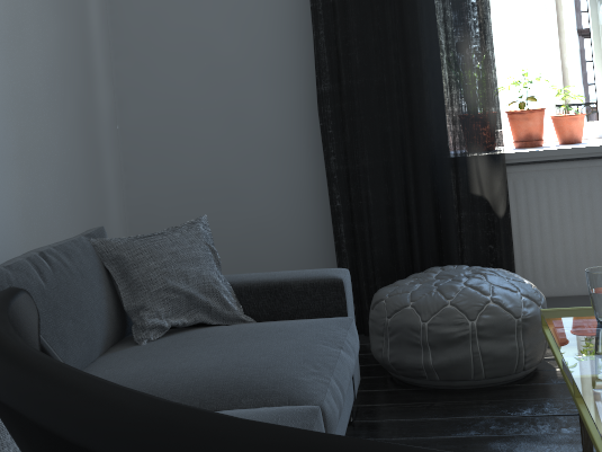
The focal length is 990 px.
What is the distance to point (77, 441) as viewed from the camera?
256 millimetres

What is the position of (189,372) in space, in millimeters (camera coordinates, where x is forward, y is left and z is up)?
(2682, 297, -383)

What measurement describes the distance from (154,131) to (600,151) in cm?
202

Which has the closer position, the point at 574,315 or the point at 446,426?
the point at 446,426

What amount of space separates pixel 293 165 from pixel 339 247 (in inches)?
17.4

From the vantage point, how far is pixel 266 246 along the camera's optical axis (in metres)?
4.68

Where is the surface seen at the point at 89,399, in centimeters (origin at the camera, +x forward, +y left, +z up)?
(26, 5, -4)

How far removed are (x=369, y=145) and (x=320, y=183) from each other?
1.10 ft

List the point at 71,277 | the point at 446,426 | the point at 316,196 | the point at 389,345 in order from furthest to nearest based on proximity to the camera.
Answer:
the point at 316,196, the point at 389,345, the point at 446,426, the point at 71,277

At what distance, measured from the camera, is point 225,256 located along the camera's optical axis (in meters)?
4.71

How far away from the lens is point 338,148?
4.44 meters

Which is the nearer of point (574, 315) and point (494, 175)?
point (494, 175)

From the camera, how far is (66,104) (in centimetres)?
405

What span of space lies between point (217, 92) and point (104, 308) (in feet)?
5.83

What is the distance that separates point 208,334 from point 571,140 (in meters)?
2.25

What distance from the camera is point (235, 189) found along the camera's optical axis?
4.66m

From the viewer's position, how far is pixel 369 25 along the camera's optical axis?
4.34 m

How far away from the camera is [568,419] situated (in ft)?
10.8

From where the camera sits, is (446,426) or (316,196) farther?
(316,196)

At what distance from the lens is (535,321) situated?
368 cm

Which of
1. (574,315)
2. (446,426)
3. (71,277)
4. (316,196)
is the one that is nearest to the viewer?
(71,277)

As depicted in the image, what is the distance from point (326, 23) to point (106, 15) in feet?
3.55

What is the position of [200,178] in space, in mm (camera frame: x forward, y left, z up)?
(4678, 474, 223)
